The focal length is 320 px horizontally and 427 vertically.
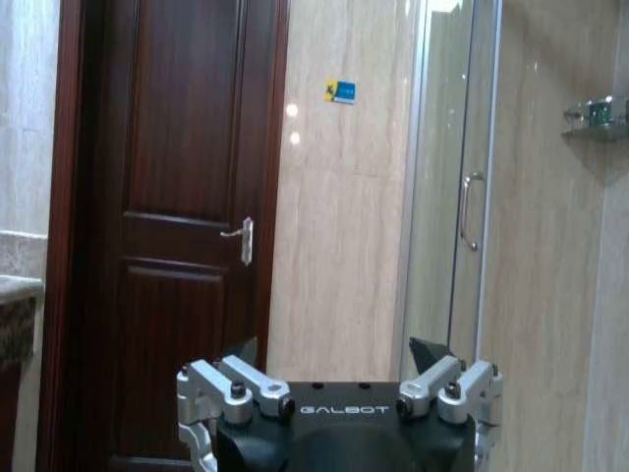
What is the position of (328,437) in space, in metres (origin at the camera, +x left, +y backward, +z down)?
(-0.004, -0.117, 0.054)

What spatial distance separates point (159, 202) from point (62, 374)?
584 millimetres

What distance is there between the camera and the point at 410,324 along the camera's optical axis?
1.240 meters

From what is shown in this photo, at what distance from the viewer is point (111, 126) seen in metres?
1.246

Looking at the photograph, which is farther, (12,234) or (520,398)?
(520,398)

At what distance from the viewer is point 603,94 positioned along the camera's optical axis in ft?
4.424

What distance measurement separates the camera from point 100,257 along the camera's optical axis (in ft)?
4.076

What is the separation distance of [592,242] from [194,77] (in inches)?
69.02

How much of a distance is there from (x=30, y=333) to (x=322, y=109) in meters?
1.226

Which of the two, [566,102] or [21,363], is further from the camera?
[566,102]

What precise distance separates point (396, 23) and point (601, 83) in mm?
917

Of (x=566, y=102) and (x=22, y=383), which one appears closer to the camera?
(x=22, y=383)

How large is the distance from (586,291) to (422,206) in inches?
31.07

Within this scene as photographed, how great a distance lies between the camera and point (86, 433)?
4.101 feet

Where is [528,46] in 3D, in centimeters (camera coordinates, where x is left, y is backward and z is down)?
(-88.1, -131.2, -61.4)

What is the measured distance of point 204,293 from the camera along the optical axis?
1289 millimetres

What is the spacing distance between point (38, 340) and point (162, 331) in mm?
409

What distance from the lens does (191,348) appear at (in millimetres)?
1287

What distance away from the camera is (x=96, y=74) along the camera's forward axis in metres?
1.208

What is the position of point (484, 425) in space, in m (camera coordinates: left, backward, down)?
(-0.087, -0.165, 0.072)

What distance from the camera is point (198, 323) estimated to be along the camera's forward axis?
4.225 ft
